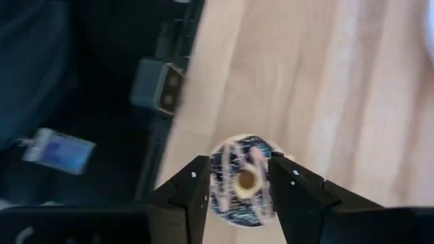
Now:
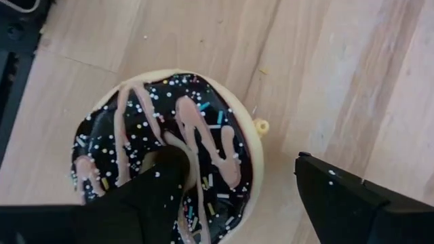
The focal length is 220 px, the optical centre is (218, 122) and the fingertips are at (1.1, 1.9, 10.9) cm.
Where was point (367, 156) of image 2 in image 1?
[352, 173]
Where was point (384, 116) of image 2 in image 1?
[359, 149]
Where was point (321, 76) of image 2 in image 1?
[319, 130]
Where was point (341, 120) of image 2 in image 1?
[333, 153]
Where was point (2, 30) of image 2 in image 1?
[158, 121]
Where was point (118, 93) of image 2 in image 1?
[224, 146]
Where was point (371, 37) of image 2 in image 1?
[344, 105]
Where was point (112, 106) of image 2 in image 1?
[220, 151]
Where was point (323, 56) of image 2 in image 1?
[319, 118]
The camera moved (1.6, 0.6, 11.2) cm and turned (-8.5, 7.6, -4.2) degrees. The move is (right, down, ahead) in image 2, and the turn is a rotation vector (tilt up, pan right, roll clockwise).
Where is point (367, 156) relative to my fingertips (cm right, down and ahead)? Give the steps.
Match in image 1: (352, 173)
Lens distortion: small
With the camera's turn undone = (352, 173) rotated by (8.5, -7.6, 4.2) degrees = (310, 145)
Parallax in x = 310 - 367 = -57 px
Pixels from centre = 310 - 218 = 92 px
Depth = (focal length * move right - pixels from centre * move ahead) / parallax = (220 * 1.6 - 92 * 11.2) / (-57) = (352 - 1030.4) / (-57) = -678.4 / (-57) = 11.9 cm
Right of the camera ≈ 8.2 cm
Down from the camera ≈ 1.9 cm
Offset = (right, down, depth) - fingertips = (8.2, 1.9, 11.9) - (1.1, 1.9, 10.9) = (7.1, 0.0, 1.0) cm
Is that point where the fingertips would close? no
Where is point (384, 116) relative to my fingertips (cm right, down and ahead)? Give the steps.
Match in image 1: (359, 149)
Lens distortion: small
With the camera's turn undone = (359, 149) rotated by (8.5, -7.6, 4.2) degrees = (319, 124)
Parallax in x = 319 - 384 = -65 px
Pixels from centre = 319 - 218 = 101 px
Depth = (focal length * move right - pixels from centre * move ahead) / parallax = (220 * 1.6 - 101 * 11.2) / (-65) = (352 - 1131.2) / (-65) = -779.2 / (-65) = 12.0 cm
Right of the camera = (x - centre x) * depth / focal length = (384 - 218) * 12.0 / 220 = 9.1 cm
Down from the camera = (y - centre y) * depth / focal length = (116 - 122) * 12.0 / 220 = -0.3 cm
Offset = (right, down, depth) - fingertips = (9.1, -0.3, 12.0) - (1.1, 1.9, 10.9) = (8.0, -2.2, 1.1) cm
Is that point where the fingertips would close? no
